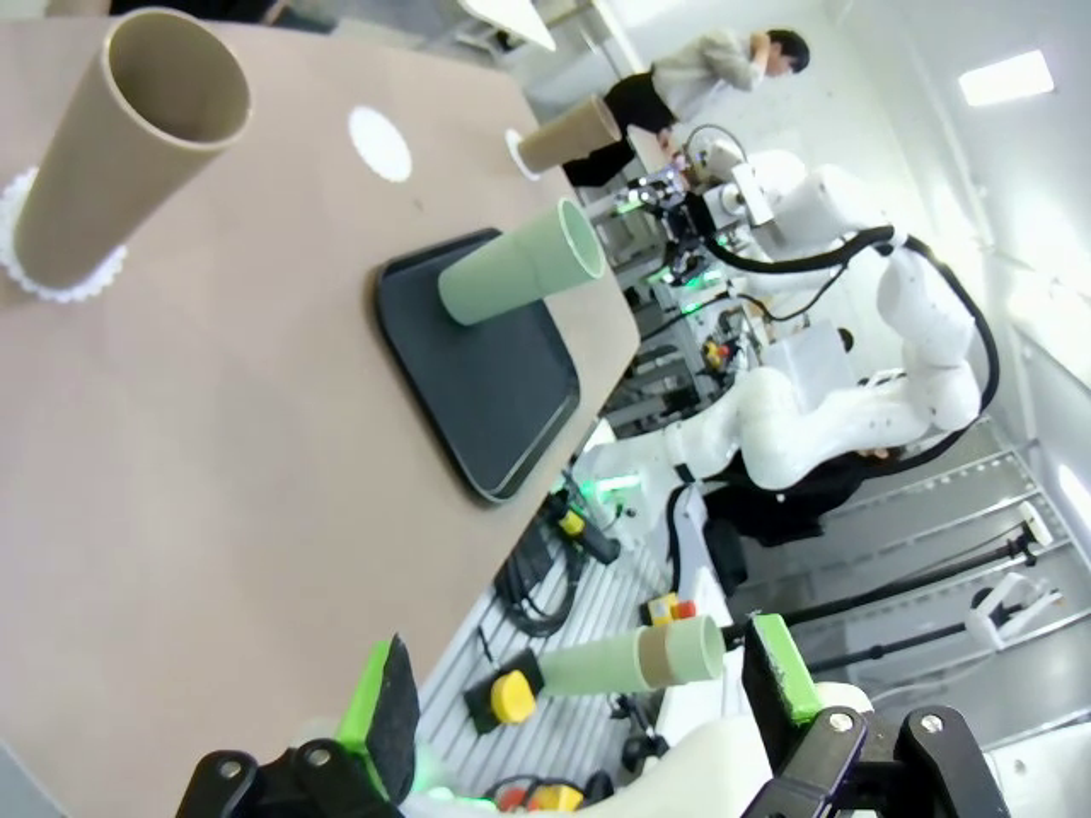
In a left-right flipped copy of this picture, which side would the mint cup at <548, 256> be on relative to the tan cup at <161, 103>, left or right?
left

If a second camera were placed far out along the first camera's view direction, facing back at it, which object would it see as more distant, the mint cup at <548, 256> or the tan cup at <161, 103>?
the tan cup

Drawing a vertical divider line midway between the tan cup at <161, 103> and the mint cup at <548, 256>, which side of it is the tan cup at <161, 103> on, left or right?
left

